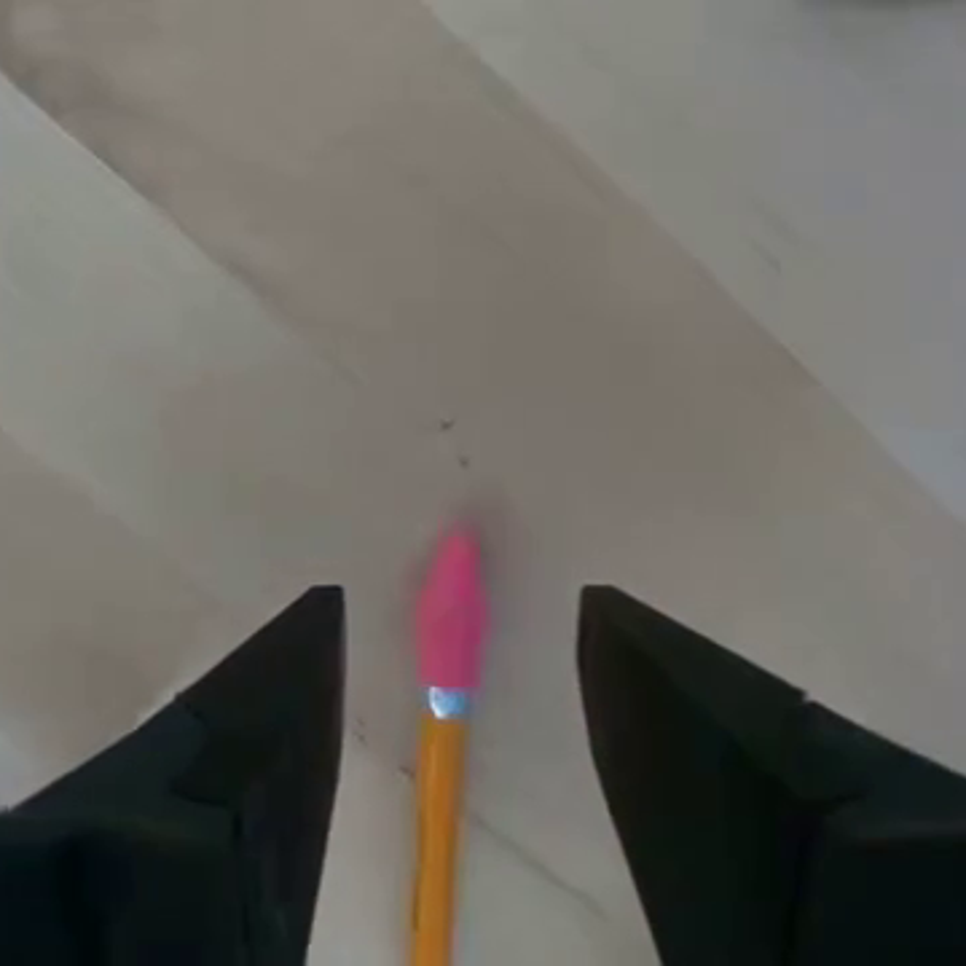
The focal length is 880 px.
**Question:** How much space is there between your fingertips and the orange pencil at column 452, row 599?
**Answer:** Approx. 4.1 centimeters

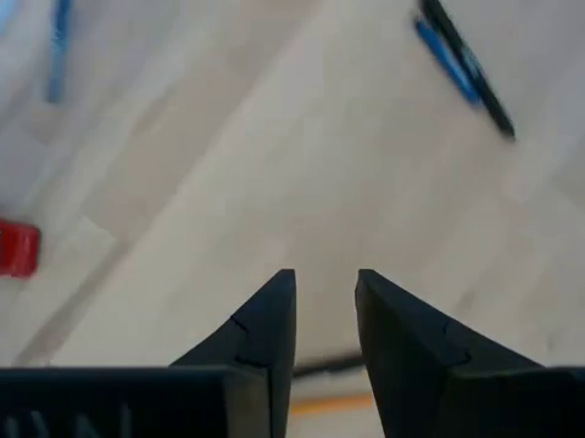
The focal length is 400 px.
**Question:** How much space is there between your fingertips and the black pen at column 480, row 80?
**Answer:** Approx. 28.3 centimeters

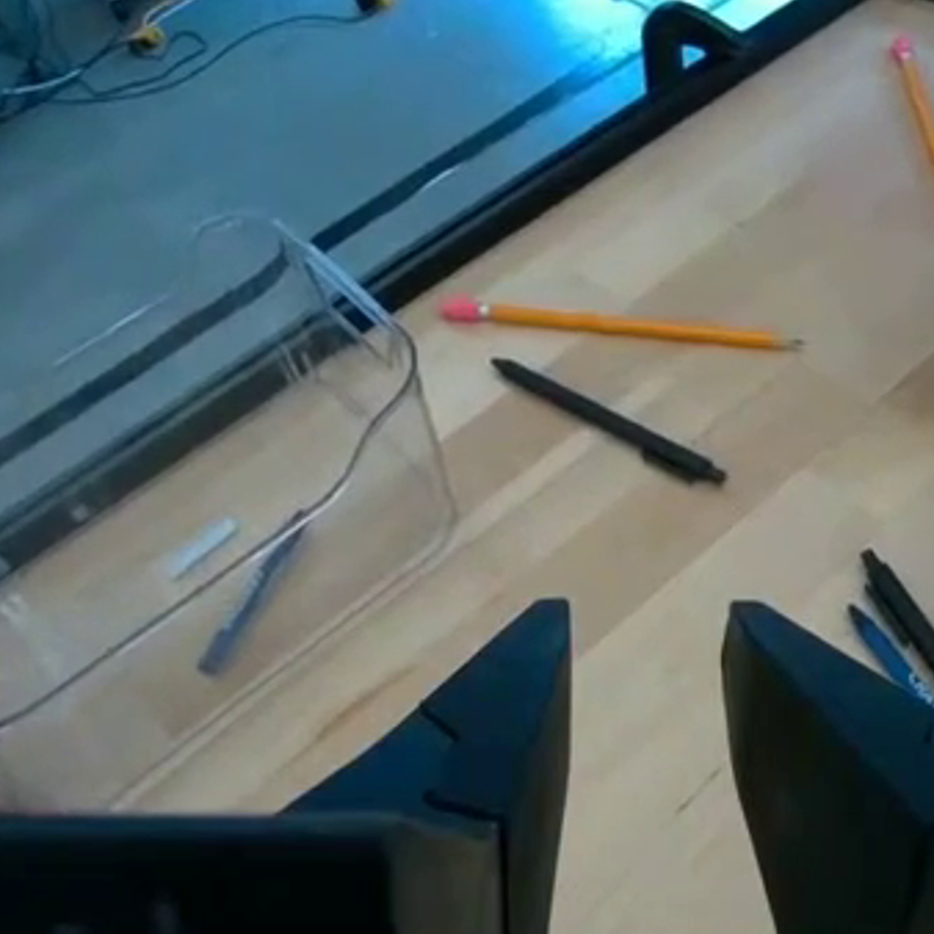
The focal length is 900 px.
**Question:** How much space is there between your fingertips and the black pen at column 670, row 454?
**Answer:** Approx. 31.8 centimeters

